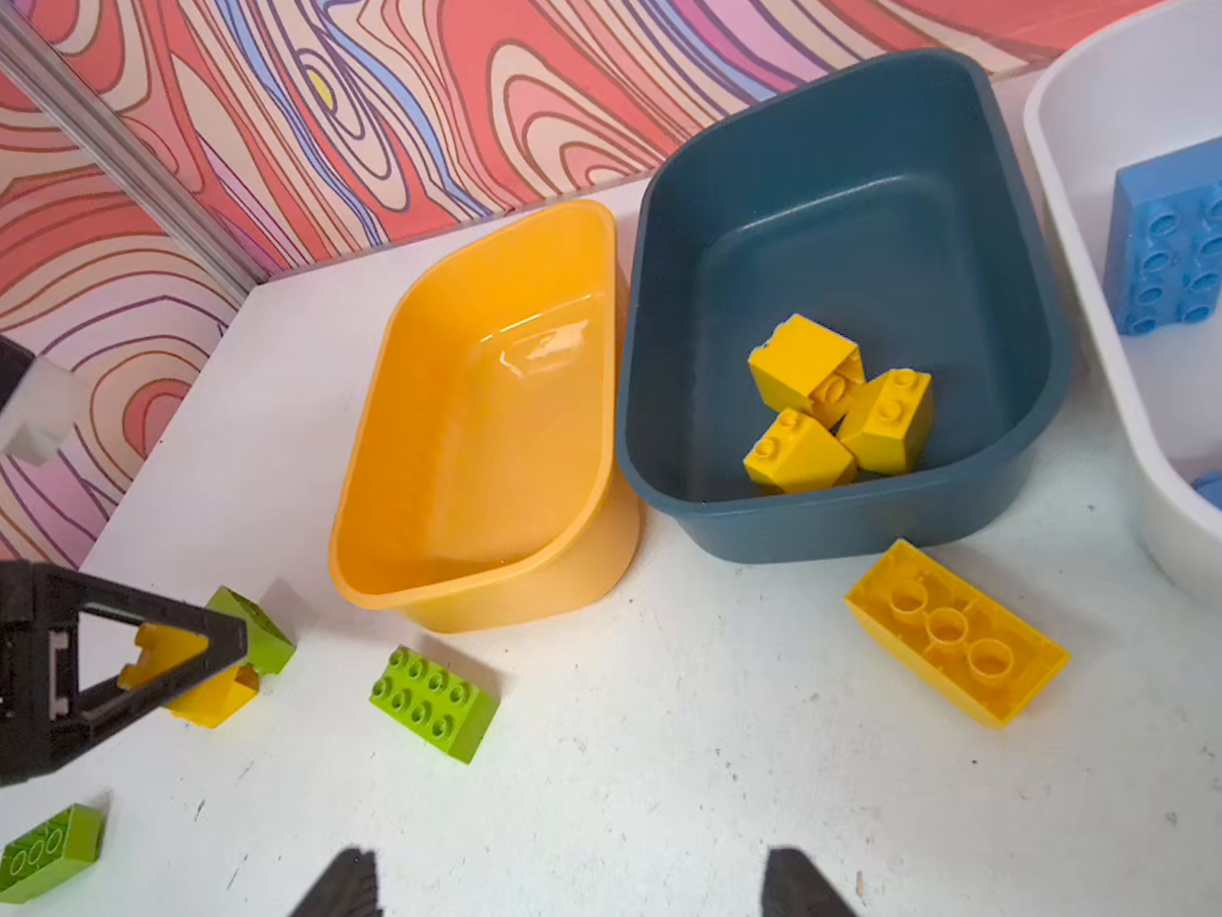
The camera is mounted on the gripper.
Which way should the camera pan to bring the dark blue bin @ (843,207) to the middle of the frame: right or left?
Right
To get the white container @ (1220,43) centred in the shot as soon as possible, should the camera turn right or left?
Right
